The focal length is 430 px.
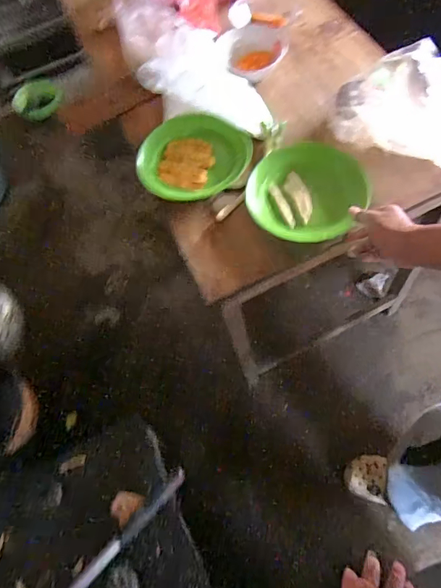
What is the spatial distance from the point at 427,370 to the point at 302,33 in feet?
3.533

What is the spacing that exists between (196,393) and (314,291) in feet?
1.645

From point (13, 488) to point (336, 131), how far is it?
1247 mm

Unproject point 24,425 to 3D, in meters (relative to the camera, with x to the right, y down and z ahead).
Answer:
(-0.581, 0.388, 1.366)

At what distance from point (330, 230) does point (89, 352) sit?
1.026 metres

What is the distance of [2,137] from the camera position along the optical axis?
1.724m

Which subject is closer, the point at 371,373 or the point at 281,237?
the point at 281,237

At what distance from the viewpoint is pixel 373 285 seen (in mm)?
1483

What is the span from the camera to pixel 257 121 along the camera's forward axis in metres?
0.849

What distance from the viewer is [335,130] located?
2.677 ft

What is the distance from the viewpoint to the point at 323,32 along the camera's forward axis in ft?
3.243

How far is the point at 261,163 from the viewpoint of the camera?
79.3 centimetres

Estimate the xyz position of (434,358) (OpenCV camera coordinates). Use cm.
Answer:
(70.7, 21.3, 140.7)

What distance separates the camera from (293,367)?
1400mm

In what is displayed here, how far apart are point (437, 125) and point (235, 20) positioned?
0.560 meters

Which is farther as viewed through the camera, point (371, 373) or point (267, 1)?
point (371, 373)

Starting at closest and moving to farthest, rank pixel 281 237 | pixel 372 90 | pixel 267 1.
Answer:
1. pixel 281 237
2. pixel 372 90
3. pixel 267 1

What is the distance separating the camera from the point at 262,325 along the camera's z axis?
1407 mm

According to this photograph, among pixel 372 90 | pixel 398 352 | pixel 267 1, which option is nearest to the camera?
pixel 372 90

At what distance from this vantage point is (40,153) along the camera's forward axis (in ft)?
5.708

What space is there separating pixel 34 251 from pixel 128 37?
2.798 feet

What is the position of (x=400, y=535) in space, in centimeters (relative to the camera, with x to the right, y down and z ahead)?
(49.2, 65.7, 120.0)

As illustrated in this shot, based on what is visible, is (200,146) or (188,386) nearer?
(200,146)
